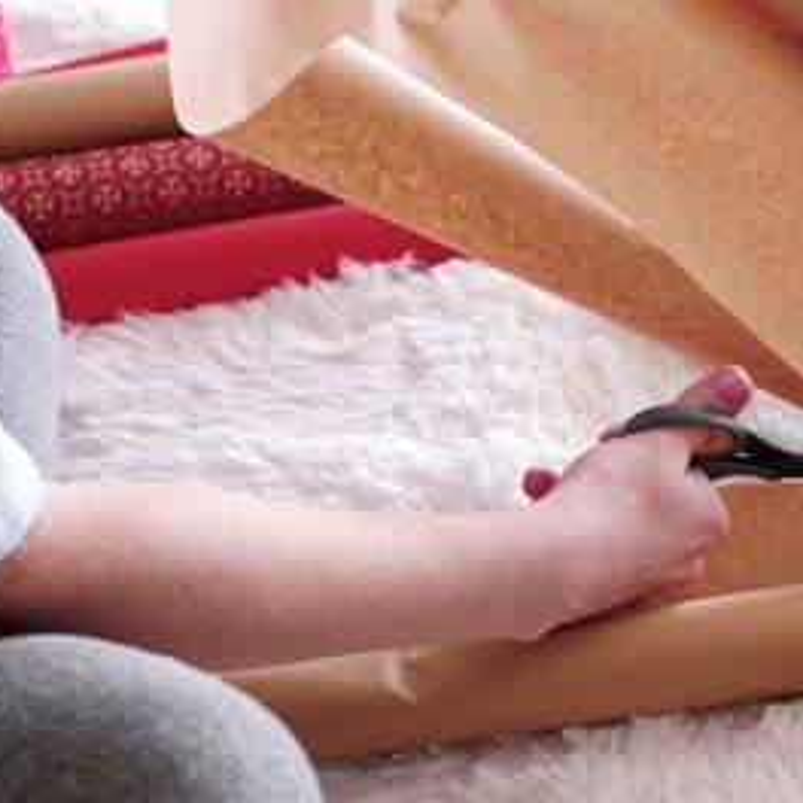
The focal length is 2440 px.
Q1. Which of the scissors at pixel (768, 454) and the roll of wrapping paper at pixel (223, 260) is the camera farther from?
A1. roll of wrapping paper

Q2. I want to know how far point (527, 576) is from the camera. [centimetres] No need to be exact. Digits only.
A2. 126

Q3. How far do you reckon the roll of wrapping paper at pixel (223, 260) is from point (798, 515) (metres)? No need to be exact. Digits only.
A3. 0.46

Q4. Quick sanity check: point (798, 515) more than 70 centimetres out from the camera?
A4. Yes.

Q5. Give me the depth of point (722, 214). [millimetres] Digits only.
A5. 1357

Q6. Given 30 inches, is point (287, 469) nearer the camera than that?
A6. No.

